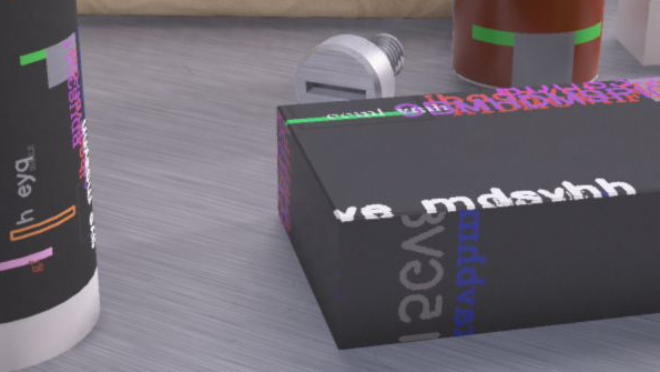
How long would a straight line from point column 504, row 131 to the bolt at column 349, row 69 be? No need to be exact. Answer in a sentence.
The distance is about 108 mm.

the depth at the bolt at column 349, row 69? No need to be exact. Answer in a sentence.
I'd say 482 mm.

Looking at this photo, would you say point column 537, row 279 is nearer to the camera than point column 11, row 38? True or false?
false

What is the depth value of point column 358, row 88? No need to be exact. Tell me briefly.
Close to 484 mm.

